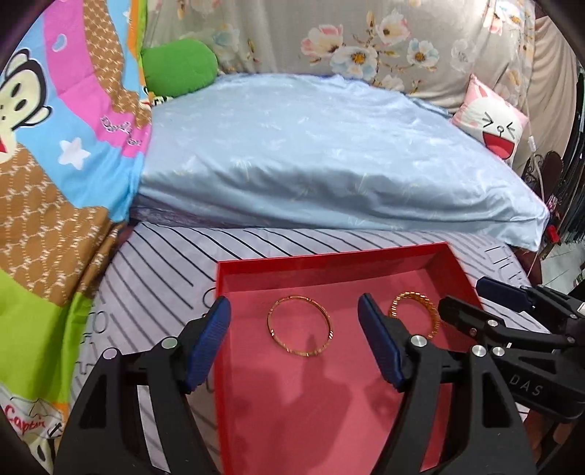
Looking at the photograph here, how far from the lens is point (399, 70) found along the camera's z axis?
0.759 metres

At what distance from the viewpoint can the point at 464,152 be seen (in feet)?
1.637

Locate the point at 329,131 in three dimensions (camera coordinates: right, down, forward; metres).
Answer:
(0.073, -0.213, 0.413)

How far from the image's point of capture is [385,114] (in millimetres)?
584

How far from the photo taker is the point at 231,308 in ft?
0.648

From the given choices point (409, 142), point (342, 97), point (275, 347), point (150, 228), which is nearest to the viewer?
point (275, 347)

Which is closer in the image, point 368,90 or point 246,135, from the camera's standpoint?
point 246,135

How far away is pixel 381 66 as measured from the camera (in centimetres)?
76.3

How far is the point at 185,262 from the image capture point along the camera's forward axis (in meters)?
0.230

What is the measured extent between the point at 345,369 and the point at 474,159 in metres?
0.694

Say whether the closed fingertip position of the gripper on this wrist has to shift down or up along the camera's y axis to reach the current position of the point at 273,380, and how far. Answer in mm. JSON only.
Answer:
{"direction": "down", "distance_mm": 83}

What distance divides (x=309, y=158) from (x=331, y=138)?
102 mm

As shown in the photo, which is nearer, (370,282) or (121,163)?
(370,282)

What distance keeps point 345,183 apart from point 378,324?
0.268 metres

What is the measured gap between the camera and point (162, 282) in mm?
210

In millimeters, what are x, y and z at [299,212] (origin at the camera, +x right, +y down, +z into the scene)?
(10, -40, 351)

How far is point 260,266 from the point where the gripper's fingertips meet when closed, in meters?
0.062

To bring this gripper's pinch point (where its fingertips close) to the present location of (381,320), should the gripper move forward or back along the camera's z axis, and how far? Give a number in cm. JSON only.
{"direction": "back", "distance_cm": 4.4}

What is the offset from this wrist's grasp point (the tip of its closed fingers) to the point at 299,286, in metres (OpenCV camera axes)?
(0.007, 0.013, 0.086)

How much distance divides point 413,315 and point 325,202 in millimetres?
213

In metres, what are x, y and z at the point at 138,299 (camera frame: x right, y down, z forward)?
(-0.164, 0.066, 0.191)

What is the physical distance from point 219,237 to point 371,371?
0.707 feet

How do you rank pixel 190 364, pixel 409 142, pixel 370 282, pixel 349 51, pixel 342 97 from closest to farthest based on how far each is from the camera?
pixel 190 364, pixel 370 282, pixel 409 142, pixel 342 97, pixel 349 51

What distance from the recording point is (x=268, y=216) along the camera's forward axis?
34.9 cm

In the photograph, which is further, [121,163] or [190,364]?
[121,163]

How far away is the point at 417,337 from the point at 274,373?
133 mm

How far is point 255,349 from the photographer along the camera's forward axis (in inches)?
6.86
